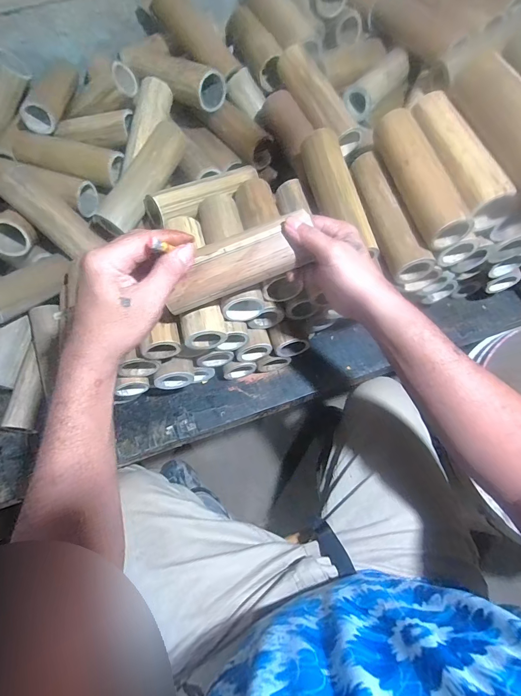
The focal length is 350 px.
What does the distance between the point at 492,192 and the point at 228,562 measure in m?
0.560

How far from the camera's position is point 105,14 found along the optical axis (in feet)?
1.975

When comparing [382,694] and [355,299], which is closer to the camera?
[382,694]

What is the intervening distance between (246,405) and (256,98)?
498 millimetres

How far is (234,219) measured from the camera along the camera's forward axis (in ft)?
1.569

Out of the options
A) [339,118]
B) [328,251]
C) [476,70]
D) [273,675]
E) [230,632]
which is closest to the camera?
[273,675]

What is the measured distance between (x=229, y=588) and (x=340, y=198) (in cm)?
52.7

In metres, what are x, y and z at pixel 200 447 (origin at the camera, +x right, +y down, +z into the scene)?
(-0.175, 0.291, 1.011)

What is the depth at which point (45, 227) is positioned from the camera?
20.72 inches

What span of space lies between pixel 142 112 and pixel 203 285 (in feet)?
1.155

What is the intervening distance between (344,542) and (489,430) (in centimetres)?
27.3

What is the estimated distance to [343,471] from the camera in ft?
1.825

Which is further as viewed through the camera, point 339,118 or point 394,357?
point 339,118

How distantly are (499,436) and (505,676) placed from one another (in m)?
0.181

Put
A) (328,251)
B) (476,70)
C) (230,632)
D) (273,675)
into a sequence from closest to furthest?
(273,675), (328,251), (476,70), (230,632)

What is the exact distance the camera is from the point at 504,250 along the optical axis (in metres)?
0.478

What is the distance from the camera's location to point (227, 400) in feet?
1.854

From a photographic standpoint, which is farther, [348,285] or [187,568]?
[187,568]

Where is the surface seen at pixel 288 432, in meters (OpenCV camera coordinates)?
(0.086, 0.257, 1.058)

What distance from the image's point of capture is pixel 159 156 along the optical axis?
1.632 ft

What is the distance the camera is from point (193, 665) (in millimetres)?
423

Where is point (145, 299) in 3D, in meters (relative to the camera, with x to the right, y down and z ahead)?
(-0.091, -0.038, 0.275)

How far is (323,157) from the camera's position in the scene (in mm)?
432
